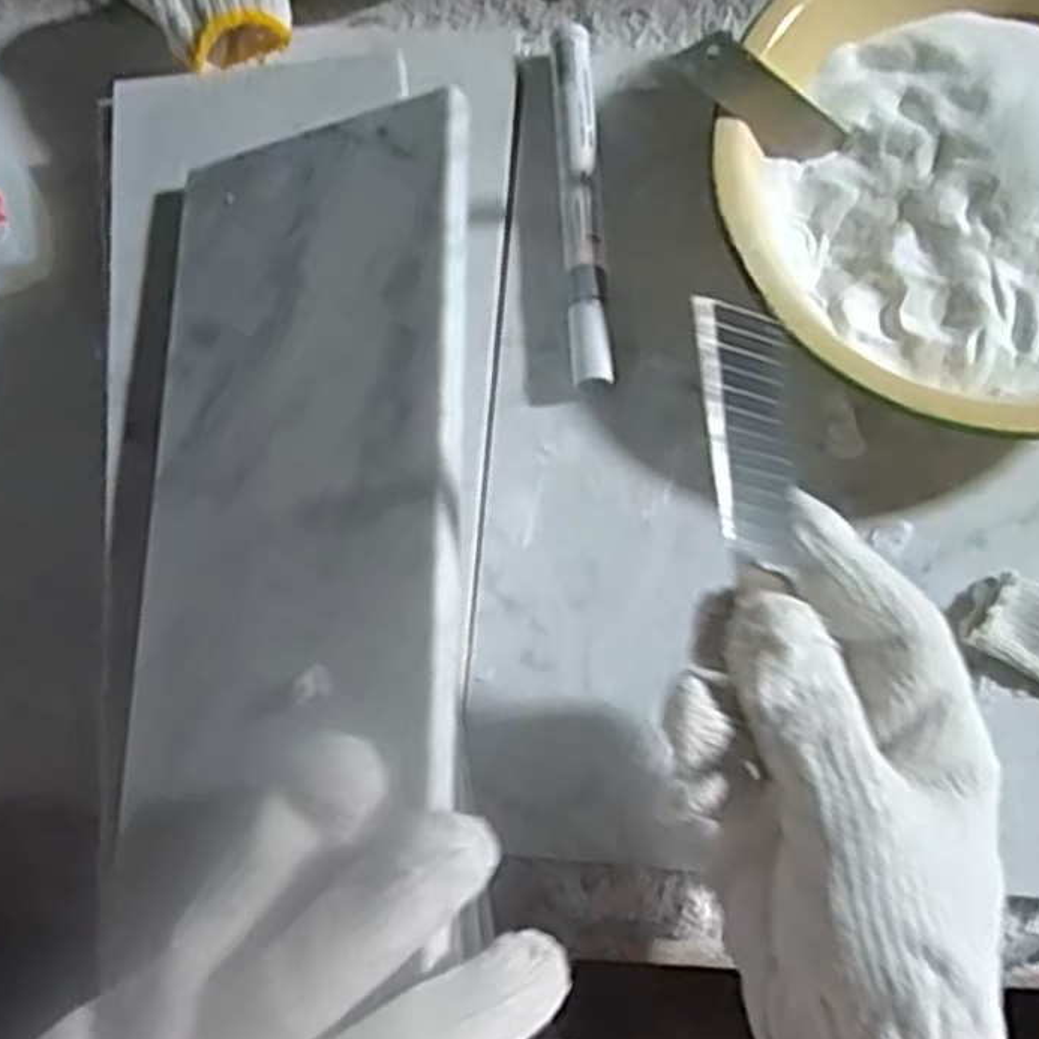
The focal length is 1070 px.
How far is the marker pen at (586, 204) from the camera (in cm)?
39.6
